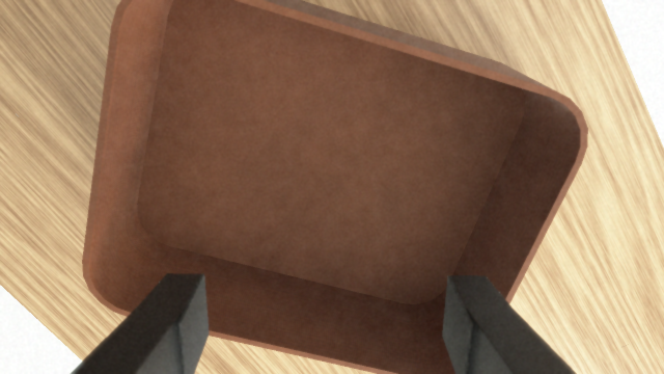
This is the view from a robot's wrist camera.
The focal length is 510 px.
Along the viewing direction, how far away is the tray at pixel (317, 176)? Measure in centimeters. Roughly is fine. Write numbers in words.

Twenty centimetres

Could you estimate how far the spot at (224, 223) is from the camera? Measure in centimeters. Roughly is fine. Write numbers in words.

Twenty-one centimetres

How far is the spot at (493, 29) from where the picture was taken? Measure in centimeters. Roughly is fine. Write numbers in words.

Nineteen centimetres

